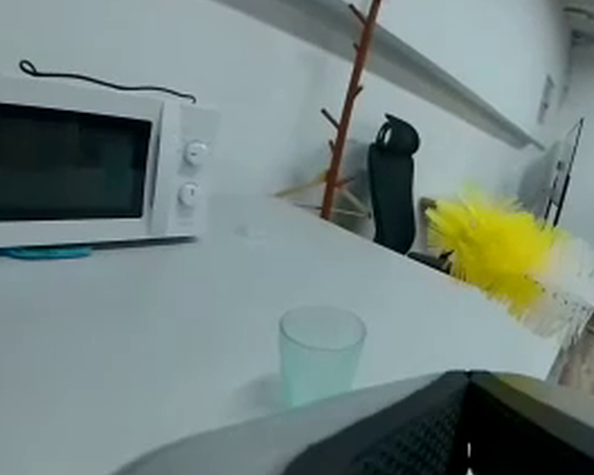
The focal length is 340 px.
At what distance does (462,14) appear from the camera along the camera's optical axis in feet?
4.671

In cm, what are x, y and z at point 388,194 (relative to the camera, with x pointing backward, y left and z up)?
(-138.0, -36.3, 17.6)

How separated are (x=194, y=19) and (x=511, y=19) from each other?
2.058 m

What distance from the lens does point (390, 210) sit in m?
1.401

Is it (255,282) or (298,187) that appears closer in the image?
(255,282)

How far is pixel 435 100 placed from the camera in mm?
1778

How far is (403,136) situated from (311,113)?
1.370ft

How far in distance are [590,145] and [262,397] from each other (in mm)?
4179

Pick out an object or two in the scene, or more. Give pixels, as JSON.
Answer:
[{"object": "pale green see-through cup", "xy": [322, 356]}]

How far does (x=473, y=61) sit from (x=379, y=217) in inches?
46.73

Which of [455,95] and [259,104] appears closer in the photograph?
[259,104]

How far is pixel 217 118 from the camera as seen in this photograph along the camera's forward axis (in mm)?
641

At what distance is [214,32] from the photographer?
101.2 cm

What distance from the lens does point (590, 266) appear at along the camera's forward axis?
12.0 cm

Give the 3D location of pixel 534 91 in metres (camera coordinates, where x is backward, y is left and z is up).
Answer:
(-2.347, -2.008, 1.349)

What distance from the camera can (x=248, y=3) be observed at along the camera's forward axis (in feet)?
3.363

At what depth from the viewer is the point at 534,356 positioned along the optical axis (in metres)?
0.407

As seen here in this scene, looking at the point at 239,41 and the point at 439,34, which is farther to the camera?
the point at 439,34
